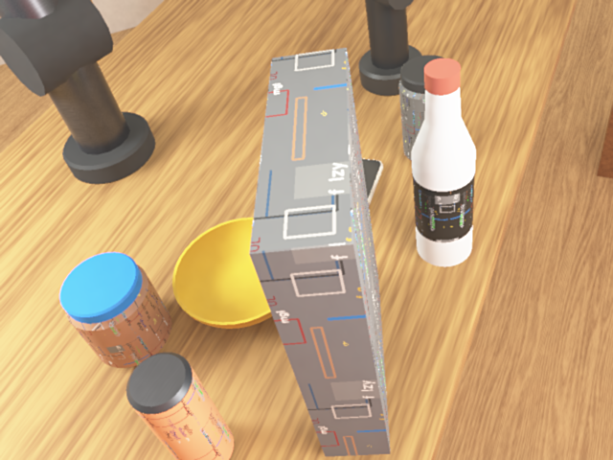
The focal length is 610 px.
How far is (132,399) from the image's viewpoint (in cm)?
46.2

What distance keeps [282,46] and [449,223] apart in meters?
0.55

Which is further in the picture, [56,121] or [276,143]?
[56,121]

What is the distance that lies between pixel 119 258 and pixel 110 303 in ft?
0.18

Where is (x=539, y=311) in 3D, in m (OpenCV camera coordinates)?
(0.605, 0.212, 1.577)

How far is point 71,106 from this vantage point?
791 millimetres

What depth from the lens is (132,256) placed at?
2.474ft

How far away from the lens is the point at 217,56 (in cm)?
104.3

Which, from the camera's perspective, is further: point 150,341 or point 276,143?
point 150,341

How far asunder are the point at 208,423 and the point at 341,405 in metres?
0.12

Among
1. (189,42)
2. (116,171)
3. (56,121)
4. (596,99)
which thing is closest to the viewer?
(116,171)

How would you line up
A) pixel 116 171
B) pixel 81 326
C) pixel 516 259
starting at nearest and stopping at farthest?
1. pixel 81 326
2. pixel 116 171
3. pixel 516 259

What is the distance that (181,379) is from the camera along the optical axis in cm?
46.6

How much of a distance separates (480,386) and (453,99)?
110.6 cm

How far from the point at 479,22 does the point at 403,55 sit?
199 millimetres

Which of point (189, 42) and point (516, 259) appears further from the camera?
point (516, 259)

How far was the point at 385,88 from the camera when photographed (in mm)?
870

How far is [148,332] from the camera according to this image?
0.62m

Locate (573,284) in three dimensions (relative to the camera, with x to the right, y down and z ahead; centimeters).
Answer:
(70.9, 14.4, 161.5)

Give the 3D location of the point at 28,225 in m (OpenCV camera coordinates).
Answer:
(-0.379, -0.006, 0.828)

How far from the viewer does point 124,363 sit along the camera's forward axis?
63.1cm

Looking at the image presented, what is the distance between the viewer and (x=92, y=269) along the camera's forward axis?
613 millimetres

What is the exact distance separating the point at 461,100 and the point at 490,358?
0.87 meters
